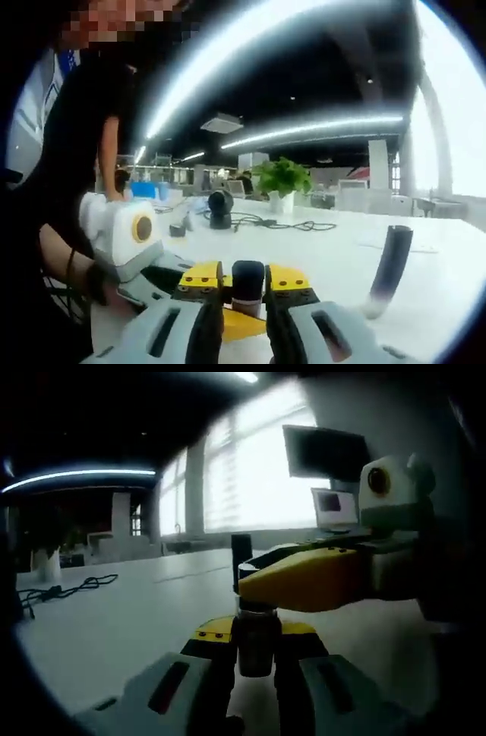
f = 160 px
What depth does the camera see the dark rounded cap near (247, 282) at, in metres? Roughly 0.09 meters
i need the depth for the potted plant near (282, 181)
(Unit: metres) Roughly 0.82 meters
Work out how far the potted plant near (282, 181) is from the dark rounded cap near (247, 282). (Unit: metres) Roughly 0.75 meters
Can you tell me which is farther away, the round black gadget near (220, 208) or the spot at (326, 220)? The spot at (326, 220)
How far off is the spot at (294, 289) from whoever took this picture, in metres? Roughly 0.07 meters
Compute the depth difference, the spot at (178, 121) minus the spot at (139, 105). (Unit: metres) Roughly 1.00 meters
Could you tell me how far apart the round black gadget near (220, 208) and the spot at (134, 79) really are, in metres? Roughly 2.92 meters
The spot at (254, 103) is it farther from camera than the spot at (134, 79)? Yes
